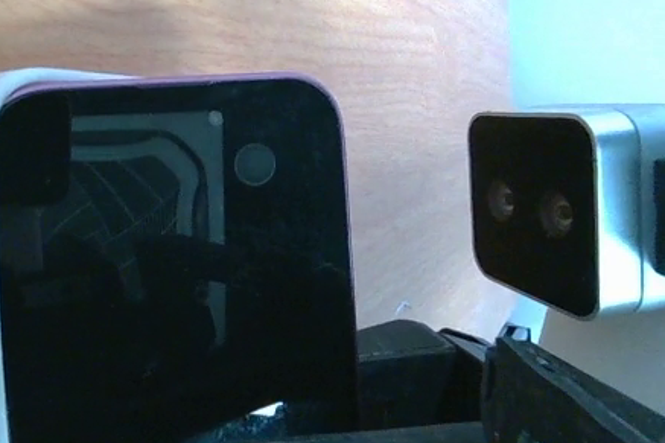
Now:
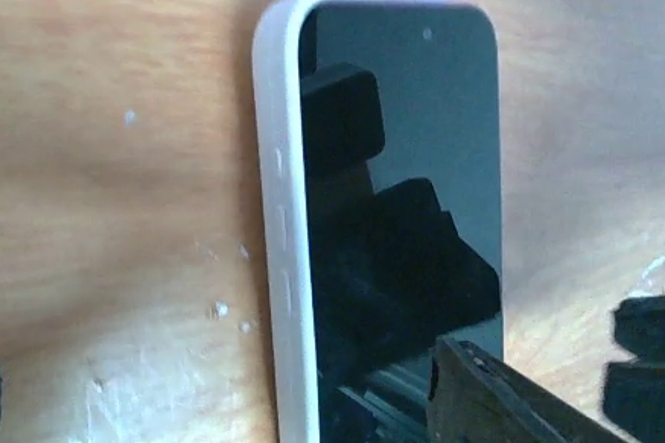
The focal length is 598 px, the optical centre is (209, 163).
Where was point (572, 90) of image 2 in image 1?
hidden
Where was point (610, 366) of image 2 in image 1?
moved
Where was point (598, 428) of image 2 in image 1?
on the gripper
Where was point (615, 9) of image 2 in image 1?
[361, 83]
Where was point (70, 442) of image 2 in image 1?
out of view
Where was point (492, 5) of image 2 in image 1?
hidden
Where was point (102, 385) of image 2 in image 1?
out of view
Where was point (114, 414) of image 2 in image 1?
out of view
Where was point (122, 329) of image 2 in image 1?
out of view
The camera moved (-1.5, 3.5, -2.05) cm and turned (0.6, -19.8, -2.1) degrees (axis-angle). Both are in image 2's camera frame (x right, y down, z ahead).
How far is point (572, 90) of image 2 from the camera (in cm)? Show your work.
Same point in image 1: hidden, so can't triangulate
Depth ≈ 22.2 cm
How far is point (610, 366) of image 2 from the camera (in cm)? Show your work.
Same point in image 1: it moved, so can't triangulate
Depth ≈ 13.9 cm
